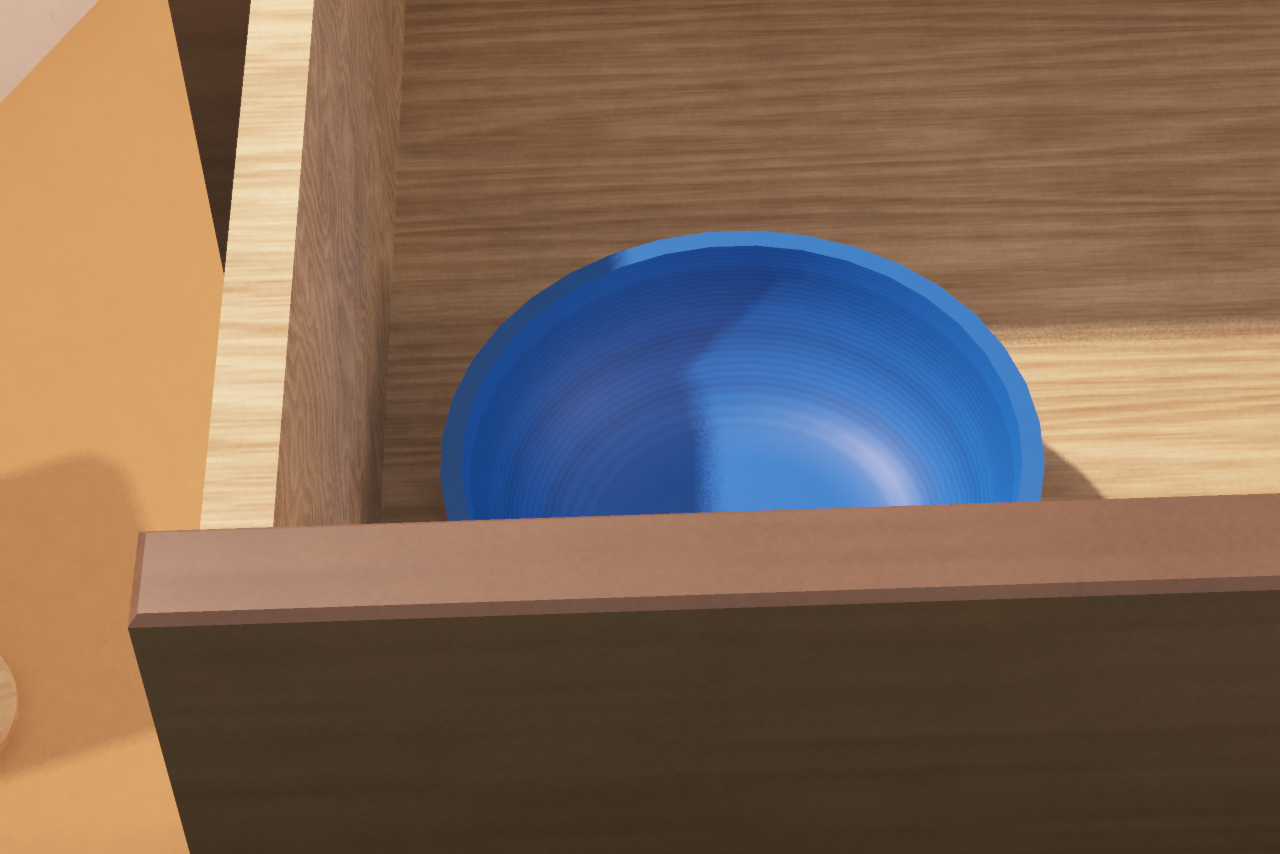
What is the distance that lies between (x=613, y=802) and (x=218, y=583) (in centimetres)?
5.2

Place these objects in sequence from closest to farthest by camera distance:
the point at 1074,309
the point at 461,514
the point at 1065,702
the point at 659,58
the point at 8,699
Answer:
the point at 1065,702 → the point at 461,514 → the point at 1074,309 → the point at 659,58 → the point at 8,699

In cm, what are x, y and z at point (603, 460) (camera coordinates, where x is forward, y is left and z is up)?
(44.7, 0.5, -0.5)

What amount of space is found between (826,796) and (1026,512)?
0.042 m

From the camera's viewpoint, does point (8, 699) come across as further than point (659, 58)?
Yes

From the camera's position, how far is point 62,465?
1.162 meters

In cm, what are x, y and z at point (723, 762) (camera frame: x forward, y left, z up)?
(32.0, -0.9, -3.5)

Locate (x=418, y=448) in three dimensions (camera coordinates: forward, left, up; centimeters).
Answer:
(45.7, 3.3, -0.3)

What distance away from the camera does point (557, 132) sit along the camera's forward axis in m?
0.499

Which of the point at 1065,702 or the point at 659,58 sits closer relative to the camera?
the point at 1065,702

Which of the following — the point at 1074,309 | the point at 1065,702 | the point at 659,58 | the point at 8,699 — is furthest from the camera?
the point at 8,699

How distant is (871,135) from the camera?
49.6 centimetres

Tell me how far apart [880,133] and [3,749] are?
0.657m

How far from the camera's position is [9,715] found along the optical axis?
1080 millimetres

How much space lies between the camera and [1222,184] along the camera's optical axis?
1.596 feet

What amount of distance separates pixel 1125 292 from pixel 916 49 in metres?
0.063

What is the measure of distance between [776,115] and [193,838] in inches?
8.17

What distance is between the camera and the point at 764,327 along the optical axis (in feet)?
1.486

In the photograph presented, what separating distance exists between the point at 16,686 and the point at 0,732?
0.024m

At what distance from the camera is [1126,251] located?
1.568ft

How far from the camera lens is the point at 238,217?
1.194 feet

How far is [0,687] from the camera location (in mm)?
1087

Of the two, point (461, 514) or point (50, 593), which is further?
point (50, 593)
